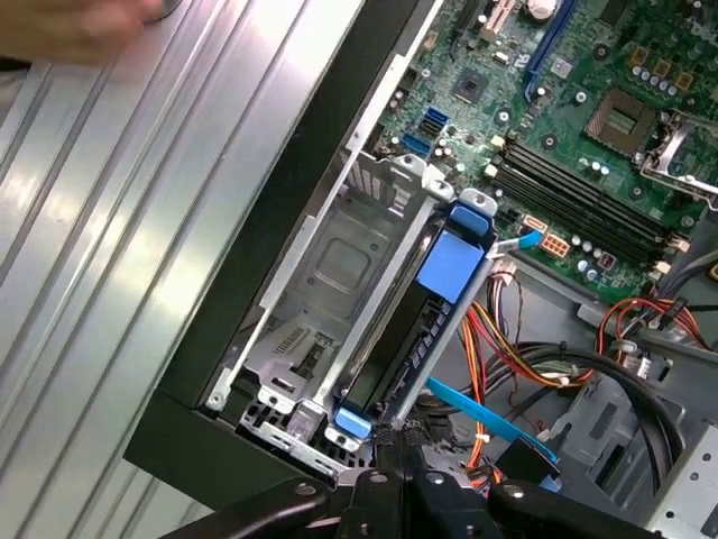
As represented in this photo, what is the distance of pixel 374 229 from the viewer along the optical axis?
0.349 m

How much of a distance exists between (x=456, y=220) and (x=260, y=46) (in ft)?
0.821

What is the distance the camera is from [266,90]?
0.351 meters

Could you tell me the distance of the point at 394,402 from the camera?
21.1 centimetres

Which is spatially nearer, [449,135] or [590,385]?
[590,385]

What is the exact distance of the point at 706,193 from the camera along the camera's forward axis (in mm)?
310

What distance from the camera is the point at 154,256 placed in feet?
1.182

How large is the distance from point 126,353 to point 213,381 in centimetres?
22.1

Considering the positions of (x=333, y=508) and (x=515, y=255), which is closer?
(x=333, y=508)

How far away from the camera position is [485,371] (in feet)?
0.961

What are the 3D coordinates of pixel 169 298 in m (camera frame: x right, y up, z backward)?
(-0.154, -0.019, -0.361)

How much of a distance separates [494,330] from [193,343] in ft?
0.594

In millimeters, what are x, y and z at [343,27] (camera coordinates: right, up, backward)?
(-12, 195, -347)

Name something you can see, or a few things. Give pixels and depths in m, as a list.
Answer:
- corner drive cage [325, 281]: 0.353 m

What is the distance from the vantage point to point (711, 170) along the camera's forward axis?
32.3 cm

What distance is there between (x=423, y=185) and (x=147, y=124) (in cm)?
26.7

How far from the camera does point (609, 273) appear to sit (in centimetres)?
33.0

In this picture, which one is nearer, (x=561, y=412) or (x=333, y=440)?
(x=333, y=440)
